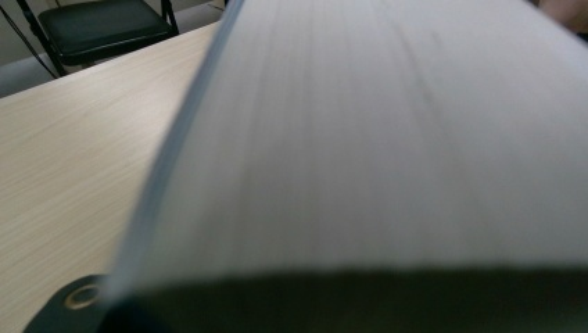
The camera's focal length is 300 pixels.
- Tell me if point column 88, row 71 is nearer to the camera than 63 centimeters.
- Yep.
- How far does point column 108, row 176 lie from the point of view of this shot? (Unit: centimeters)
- Roughly 32.2 centimeters.
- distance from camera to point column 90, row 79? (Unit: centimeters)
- 44.2 centimeters.
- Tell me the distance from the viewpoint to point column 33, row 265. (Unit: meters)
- Approximately 0.254 meters.
